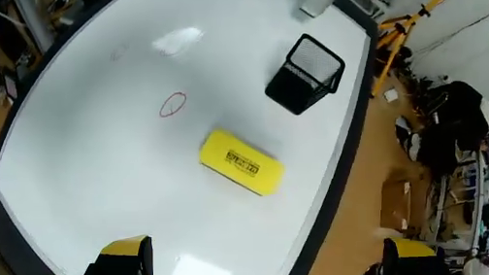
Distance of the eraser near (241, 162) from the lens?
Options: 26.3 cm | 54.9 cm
26.3 cm
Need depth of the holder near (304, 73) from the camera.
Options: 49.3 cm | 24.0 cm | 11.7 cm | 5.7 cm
24.0 cm
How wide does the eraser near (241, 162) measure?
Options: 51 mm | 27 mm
51 mm
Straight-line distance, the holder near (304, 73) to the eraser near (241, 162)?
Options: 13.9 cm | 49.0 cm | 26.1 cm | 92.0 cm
13.9 cm
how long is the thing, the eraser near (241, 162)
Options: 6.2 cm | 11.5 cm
11.5 cm
